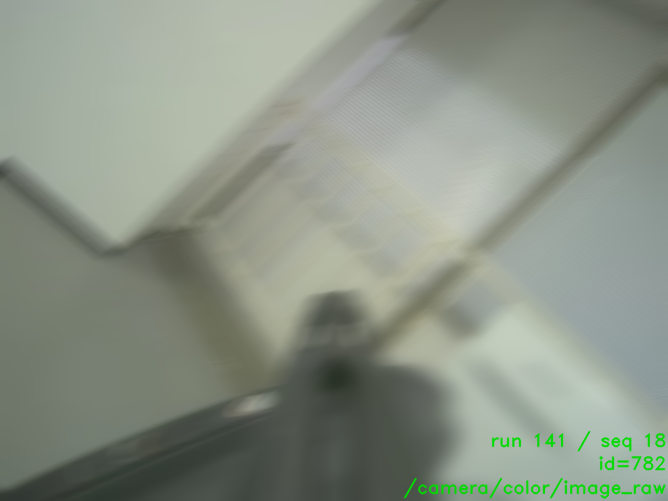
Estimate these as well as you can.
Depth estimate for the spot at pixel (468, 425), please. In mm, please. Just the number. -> 450
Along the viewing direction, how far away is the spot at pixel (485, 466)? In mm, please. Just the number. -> 425
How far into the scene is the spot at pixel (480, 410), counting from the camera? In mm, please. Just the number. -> 452
